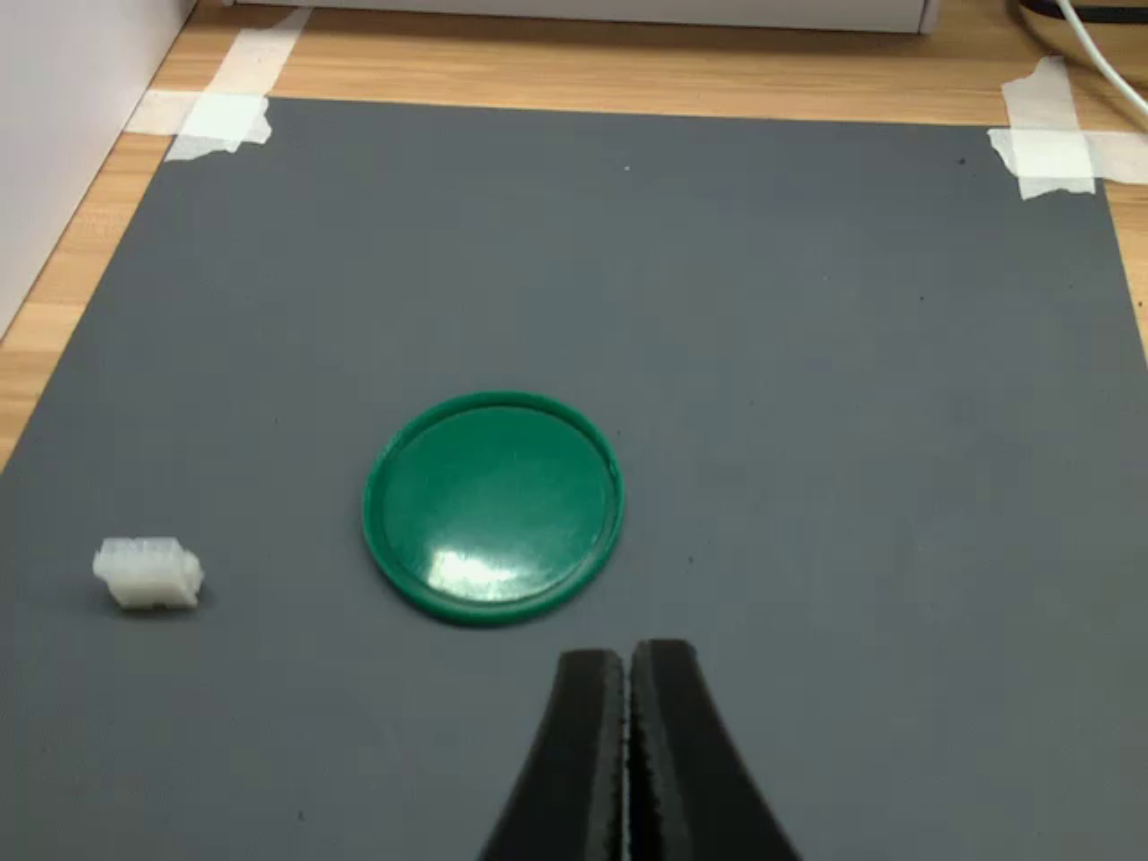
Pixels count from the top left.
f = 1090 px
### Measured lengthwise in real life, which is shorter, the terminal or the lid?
the terminal

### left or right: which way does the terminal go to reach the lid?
right

